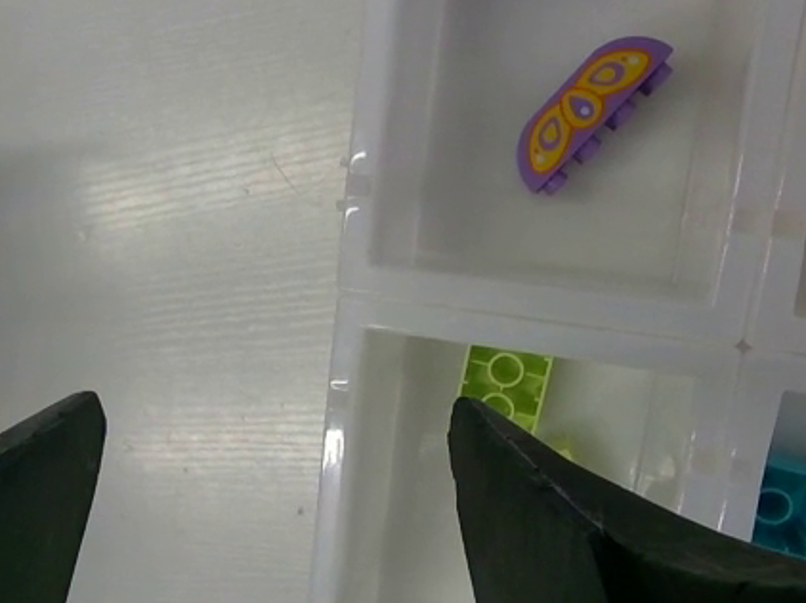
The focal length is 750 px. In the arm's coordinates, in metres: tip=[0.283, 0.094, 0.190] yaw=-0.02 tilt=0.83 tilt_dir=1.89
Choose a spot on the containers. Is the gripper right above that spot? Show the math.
Containers: at (350, 342)
Going straight down, the gripper lands at: (396, 342)
Error right in the image ≈ -0.013 m
Error up in the image ≈ 0.001 m
Image right, in the arm's axes = (cos(yaw), sin(yaw)) = (cos(-0.02), sin(-0.02)) = (1.000, -0.020)
Image up, in the arm's axes = (-sin(yaw), cos(yaw)) = (0.020, 1.000)
Move = error right · image right + error up · image up = -0.013 · (1.000, -0.020) + 0.001 · (0.020, 1.000) = (-0.013, 0.001) m
New position = tip + move = (0.283, 0.094) + (-0.013, 0.001) = (0.270, 0.095) m
Distance to move = √((-0.013)² + 0.001²) = 0.013 m
Lined up (within 0.02 m)? 0.013 < 0.02, so yes
